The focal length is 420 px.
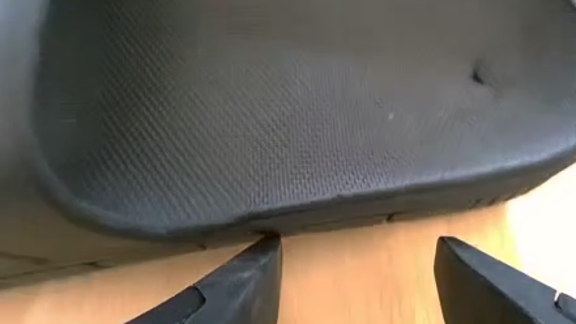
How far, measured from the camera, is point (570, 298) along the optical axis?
0.224ft

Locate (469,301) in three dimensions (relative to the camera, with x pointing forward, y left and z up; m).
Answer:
(0.079, -0.036, -0.027)

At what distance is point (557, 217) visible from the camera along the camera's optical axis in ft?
0.905

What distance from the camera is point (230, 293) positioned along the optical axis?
71 mm

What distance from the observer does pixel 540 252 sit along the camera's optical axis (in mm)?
263

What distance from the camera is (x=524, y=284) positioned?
0.073 meters

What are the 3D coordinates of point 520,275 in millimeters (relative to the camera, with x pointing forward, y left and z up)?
(74, -43, -21)

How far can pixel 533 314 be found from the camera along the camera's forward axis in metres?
0.062

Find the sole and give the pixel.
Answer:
(285, 218)

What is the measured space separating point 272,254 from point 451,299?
4.0cm

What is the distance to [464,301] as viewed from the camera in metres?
0.082

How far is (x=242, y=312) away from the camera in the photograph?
69 millimetres
